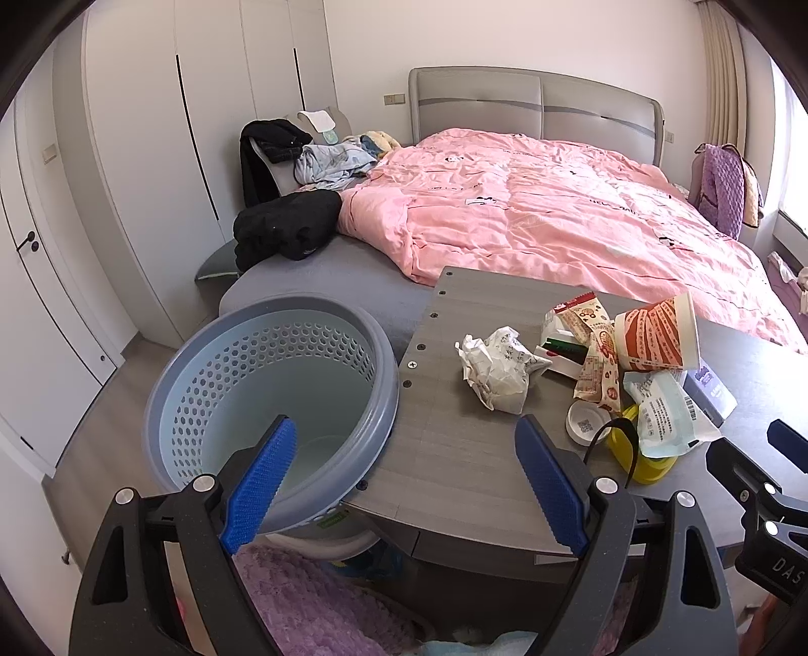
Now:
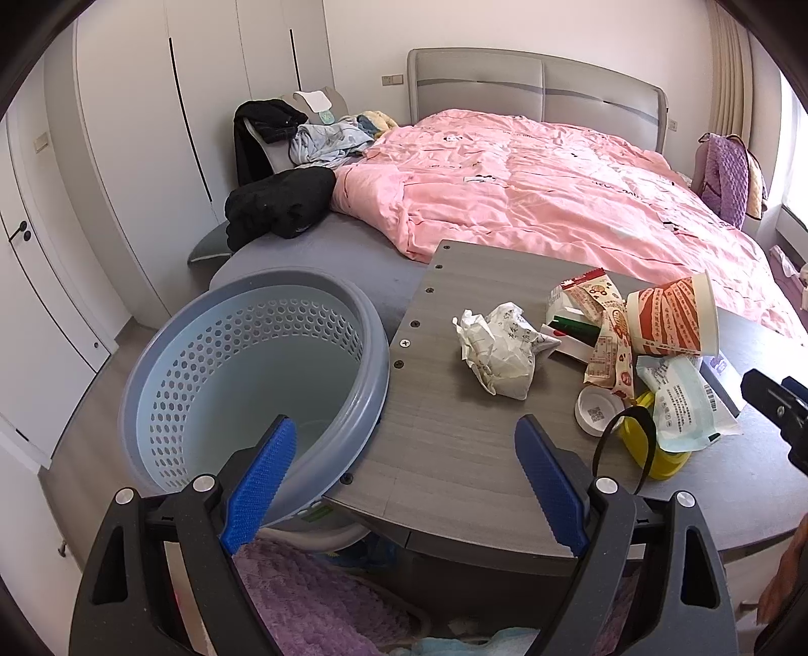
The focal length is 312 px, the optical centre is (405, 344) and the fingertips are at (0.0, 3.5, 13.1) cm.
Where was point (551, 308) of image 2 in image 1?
[545, 330]
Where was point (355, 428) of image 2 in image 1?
[370, 440]
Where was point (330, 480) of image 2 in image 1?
[346, 487]
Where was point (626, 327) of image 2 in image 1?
[613, 346]
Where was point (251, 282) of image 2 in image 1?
[266, 306]
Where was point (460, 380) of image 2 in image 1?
[462, 397]
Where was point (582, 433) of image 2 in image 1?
[572, 443]
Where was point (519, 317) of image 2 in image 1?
[515, 341]
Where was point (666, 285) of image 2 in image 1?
[651, 306]
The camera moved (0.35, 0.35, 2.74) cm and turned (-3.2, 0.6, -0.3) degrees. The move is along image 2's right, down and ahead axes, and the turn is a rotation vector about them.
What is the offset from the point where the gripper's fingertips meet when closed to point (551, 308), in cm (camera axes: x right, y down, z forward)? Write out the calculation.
In image 1: (545, 330)
Lens distortion: small
Corrected for the turn = (545, 330) rotated by (3.2, -0.6, 0.3) degrees = (542, 313)
Disparity in x = 542 - 551 = -9 px, too small to triangulate
Depth ≈ 24.8 cm
Right of the camera ≈ 12.7 cm
Down from the camera ≈ -3.1 cm
From the fingertips = (right, down, depth) - fingertips = (12.7, -3.1, 24.8) - (0.0, 3.5, 13.1) = (12.7, -6.6, 11.7) cm
Would closing now pinch that exact spot? no
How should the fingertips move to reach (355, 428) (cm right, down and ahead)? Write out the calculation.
In image 1: (370, 440)
Lens distortion: small
Corrected for the turn = (370, 440) rotated by (3.2, -0.6, 0.3) degrees = (367, 421)
Disparity in x = 367 - 355 = 12 px
Pixels from centre = 367 - 405 = -38 px
Depth = (focal length · move right - pixels from centre · move ahead) / disparity = (312 · 0.35 - (-38) · 2.74) / 12 = (109.2 - (-104.12)) / 12 = 213.32 / 12 = 17.8 cm
Right of the camera ≈ -3.0 cm
Down from the camera ≈ 5.0 cm
From the fingertips = (right, down, depth) - fingertips = (-3.0, 5.0, 17.8) - (0.0, 3.5, 13.1) = (-3.0, 1.5, 4.7) cm
Would closing now pinch that exact spot? no
